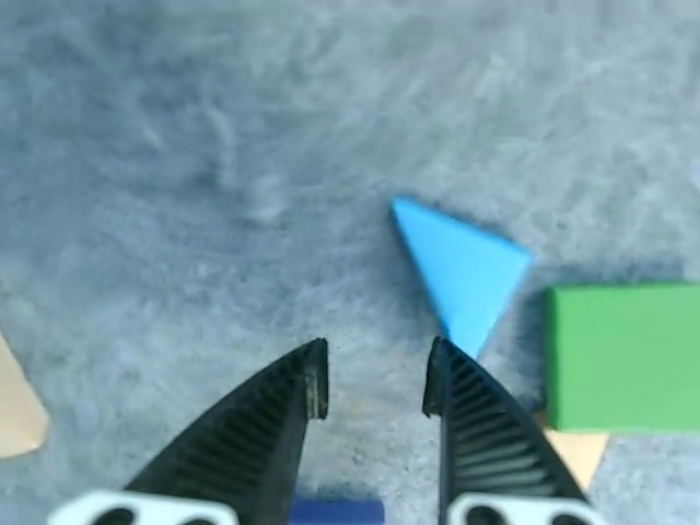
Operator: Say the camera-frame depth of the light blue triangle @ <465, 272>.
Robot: 114 millimeters.
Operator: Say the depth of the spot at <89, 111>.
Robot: 111 millimeters.
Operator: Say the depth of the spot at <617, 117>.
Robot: 111 millimeters.
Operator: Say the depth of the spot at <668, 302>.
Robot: 115 millimeters.
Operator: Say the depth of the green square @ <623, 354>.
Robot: 115 millimeters.
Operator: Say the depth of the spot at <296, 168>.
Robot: 114 millimeters.
